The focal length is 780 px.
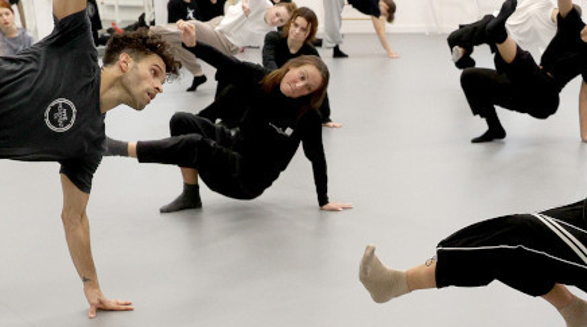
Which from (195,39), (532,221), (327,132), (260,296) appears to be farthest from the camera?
(327,132)

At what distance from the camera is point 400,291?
7.30ft

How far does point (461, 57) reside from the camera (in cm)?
517

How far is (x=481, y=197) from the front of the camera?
3989 millimetres

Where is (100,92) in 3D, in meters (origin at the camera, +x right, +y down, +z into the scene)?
(-0.62, -0.23, 2.45)

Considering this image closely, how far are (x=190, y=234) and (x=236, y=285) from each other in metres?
0.62

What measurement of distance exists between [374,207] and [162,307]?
1.39 metres

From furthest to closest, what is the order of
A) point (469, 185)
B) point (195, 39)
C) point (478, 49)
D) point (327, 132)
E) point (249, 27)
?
point (478, 49)
point (249, 27)
point (327, 132)
point (469, 185)
point (195, 39)

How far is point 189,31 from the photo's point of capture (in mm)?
3333

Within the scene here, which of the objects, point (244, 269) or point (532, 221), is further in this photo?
point (244, 269)

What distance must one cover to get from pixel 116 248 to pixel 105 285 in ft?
1.33

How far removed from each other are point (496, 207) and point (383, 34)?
5081 mm

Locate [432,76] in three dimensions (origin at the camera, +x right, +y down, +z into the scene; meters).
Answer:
(1.30, -0.82, 7.40)

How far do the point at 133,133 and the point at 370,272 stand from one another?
346 centimetres

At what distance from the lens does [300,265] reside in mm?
3173

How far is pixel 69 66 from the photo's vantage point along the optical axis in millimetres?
2354

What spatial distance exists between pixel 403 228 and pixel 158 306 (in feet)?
4.12

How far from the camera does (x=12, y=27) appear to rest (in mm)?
5075

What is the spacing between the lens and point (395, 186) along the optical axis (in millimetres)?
4149

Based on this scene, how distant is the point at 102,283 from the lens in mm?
3008

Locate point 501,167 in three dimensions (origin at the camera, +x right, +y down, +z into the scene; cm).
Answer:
(118, 2, 452)

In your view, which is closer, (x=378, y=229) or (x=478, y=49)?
(x=378, y=229)

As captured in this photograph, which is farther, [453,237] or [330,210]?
[330,210]
